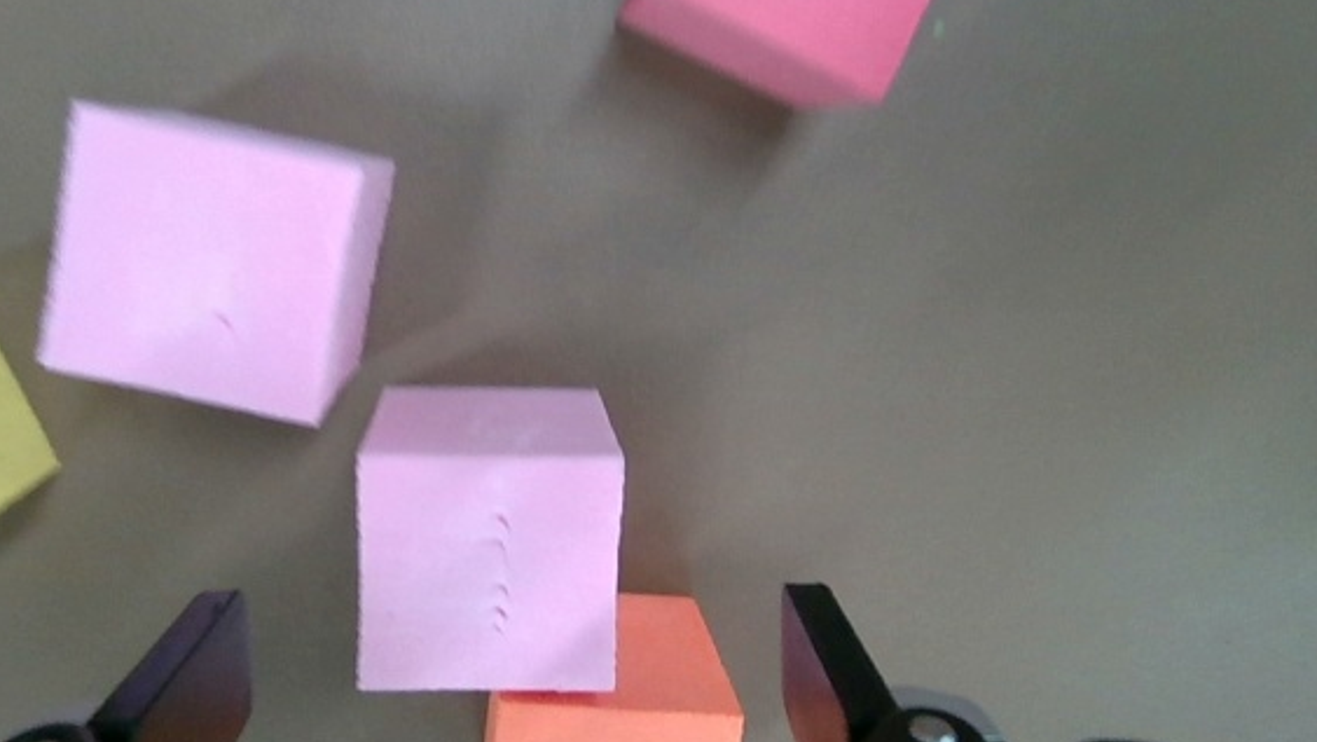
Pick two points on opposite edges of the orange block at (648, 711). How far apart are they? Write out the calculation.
Real size ≈ 6.4 cm
Edge pixels: (487, 711), (742, 711)
Apparent size = 742 - 487 = 255 px
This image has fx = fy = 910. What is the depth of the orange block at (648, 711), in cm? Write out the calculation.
Distance from the camera = focal length * real size / apparent size = 910 * 6.4 / 255 = 22.8 cm
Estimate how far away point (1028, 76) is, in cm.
26.7
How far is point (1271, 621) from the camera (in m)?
0.301
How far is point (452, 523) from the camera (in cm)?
21.1
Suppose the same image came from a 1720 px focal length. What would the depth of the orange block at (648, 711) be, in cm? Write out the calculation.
Distance from the camera = focal length * real size / apparent size = 1720 * 6.4 / 255 = 43.2 cm
